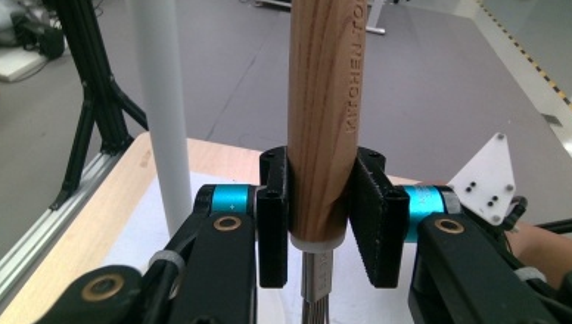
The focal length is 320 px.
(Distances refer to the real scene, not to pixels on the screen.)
Distance between pixel [512, 146] and pixel [373, 12] please Answer: 1.57 m
Pick the nearer of pixel [100, 140] and pixel [373, 12]. Answer: Pixel [100, 140]
Does pixel [512, 146] fall at a range of less than 4 m from the camera? Answer: Yep
